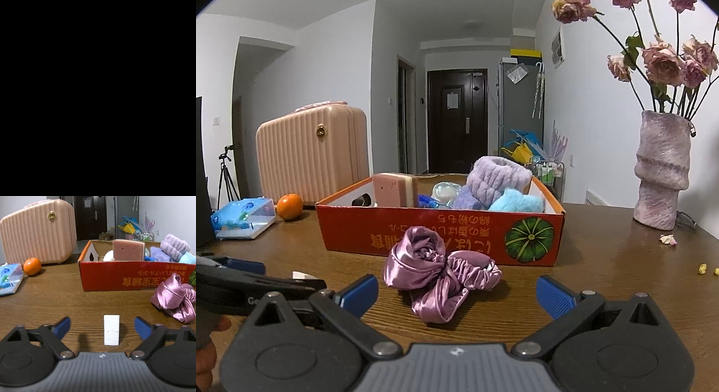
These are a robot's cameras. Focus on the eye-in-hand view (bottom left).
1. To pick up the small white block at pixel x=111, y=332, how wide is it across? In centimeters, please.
Looks like 2.1 cm.
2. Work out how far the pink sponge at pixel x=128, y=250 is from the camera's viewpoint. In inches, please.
It's about 10.0 in away.
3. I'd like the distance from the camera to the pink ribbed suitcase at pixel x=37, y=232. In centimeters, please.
It's 34.5 cm away.
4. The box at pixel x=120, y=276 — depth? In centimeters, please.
Estimated at 24.7 cm.
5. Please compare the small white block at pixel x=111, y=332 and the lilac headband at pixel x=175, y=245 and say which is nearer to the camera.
The small white block, by the look of it.
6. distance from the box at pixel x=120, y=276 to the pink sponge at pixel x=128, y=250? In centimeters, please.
My estimate is 6.3 cm.
